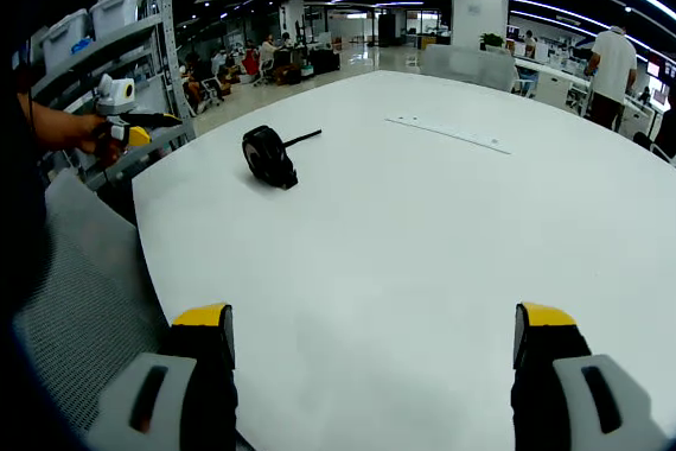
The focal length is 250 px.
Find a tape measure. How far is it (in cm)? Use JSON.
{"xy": [268, 154], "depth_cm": 36.0}
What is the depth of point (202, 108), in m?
3.317
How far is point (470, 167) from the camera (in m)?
0.422
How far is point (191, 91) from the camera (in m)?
3.053
